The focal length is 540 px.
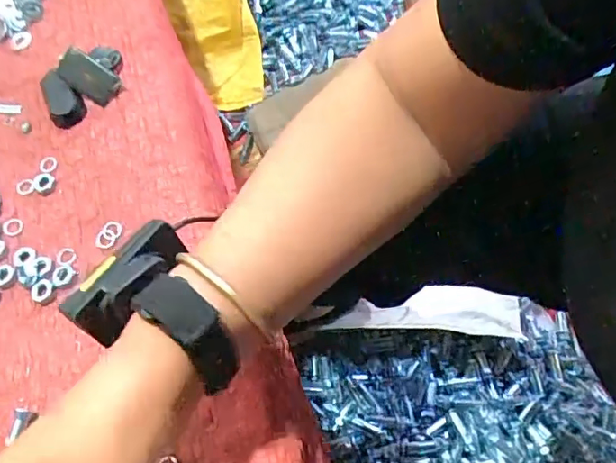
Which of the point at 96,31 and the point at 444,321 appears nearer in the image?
the point at 96,31

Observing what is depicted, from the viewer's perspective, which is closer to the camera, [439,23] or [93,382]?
[93,382]

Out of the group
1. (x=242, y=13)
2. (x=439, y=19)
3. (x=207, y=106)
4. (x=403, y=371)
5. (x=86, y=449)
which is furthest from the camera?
(x=242, y=13)

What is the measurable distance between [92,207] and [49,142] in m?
0.082

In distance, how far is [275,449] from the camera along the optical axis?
31.8 centimetres

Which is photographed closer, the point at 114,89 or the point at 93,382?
the point at 93,382

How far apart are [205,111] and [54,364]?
0.952 ft

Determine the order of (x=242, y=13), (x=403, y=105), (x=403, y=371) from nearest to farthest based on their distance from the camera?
(x=403, y=105) < (x=403, y=371) < (x=242, y=13)

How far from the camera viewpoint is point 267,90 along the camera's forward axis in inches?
39.62

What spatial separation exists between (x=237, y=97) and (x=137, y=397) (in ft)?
2.755

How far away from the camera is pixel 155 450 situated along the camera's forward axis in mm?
228

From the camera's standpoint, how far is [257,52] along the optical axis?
1.023 m

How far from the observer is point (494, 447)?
631 mm

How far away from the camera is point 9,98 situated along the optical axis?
47.6cm

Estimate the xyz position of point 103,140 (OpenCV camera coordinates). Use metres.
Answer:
(-0.166, -0.073, 0.437)

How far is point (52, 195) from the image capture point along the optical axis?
42.4cm

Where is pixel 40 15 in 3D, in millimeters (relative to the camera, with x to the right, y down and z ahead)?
(-256, -205, 522)

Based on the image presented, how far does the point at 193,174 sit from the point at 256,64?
656 millimetres

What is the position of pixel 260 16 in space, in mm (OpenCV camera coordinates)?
(-90, -399, 1036)

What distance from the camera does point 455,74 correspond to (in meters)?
0.284

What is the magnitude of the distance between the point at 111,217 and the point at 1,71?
0.694 ft

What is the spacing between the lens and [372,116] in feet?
0.996

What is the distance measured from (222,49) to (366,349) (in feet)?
2.036
